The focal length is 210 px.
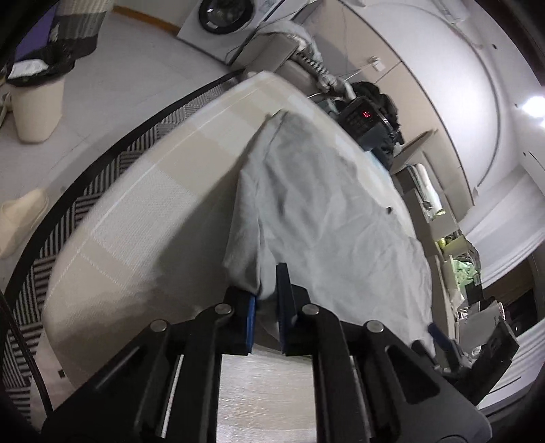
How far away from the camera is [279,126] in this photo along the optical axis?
31.7 cm

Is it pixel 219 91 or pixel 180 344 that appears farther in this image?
pixel 219 91

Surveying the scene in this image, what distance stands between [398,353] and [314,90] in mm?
1777

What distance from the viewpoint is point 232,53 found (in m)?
1.494

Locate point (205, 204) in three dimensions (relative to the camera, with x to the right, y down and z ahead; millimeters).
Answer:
(-53, -10, 179)

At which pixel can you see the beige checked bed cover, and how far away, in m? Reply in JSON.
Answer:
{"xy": [143, 218], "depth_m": 0.138}

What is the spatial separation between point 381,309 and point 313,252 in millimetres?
162

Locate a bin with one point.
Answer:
[37, 109]

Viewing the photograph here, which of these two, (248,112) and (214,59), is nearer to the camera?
(248,112)

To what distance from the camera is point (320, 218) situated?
10.02 inches

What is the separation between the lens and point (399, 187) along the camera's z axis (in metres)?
2.400

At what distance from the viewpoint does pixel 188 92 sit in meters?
1.072

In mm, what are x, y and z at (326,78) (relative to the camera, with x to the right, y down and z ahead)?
(490, -1102, 1392)

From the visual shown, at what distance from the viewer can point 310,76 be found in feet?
4.787

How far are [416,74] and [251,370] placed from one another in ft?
10.063

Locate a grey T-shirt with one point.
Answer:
(324, 204)

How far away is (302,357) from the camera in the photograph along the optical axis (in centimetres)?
15.5

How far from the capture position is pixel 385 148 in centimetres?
139.6

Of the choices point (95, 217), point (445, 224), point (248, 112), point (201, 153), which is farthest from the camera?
point (445, 224)

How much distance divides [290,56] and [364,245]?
169.6cm
